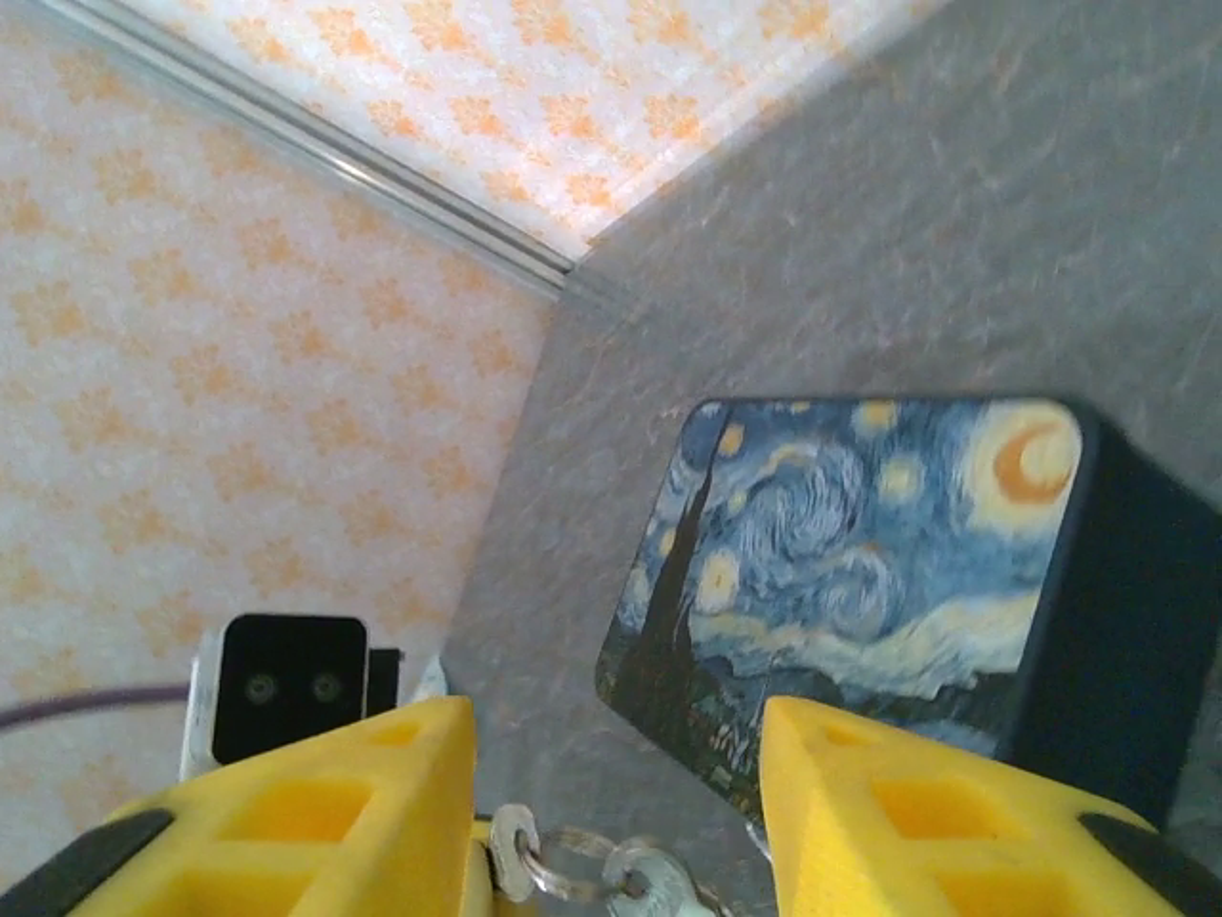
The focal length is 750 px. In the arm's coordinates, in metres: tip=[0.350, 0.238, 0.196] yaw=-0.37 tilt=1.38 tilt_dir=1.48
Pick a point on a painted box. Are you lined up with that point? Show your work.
Painted box: at (879, 554)
Spot straight below the gripper: right of the image
Gap right in the image: about -0.018 m
Gap up in the image: about 0.081 m
Image right, in the arm's axes = (cos(yaw), sin(yaw)) = (cos(-0.37), sin(-0.37)) = (0.932, -0.362)
Image up, in the arm's axes = (-sin(yaw), cos(yaw)) = (0.362, 0.932)
Move = gap right * image right + gap up * image up = -0.018 * (0.932, -0.362) + 0.081 * (0.362, 0.932) = (0.013, 0.082) m
Target = tip + move = (0.350, 0.238) + (0.013, 0.082) = (0.363, 0.320) m
Distance to move = sqrt(0.013^2 + 0.082^2) = 0.083 m
Lined up (within 0.02 m)? 0.083 >= 0.02, so no
